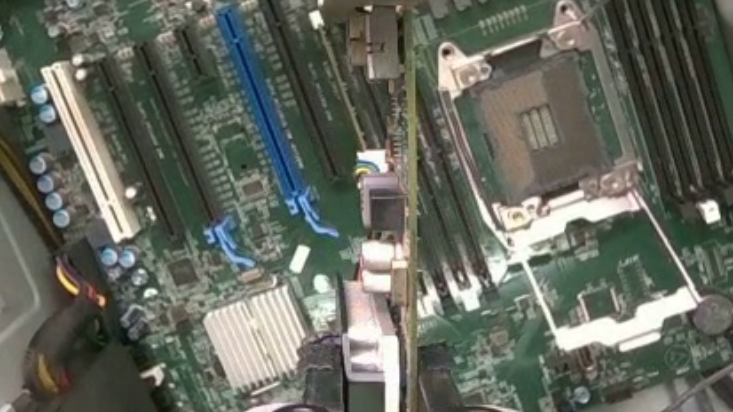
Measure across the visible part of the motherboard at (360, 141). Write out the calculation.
True span ≈ 30.5 cm
Edges: (92, 241), (712, 10)
Span in the image = sqrt((712 - 92)^2 + (241 - 10)^2) = 662 px
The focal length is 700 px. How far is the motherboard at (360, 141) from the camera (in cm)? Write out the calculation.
Distance = focal length * true span / span in the image = 700 * 30.5 / 662 = 32.3 cm
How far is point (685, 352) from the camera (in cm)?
34.0
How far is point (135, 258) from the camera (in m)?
0.332
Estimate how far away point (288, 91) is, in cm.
32.1
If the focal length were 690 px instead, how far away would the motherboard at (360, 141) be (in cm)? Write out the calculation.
Distance = focal length * true span / span in the image = 690 * 30.5 / 662 = 31.8 cm
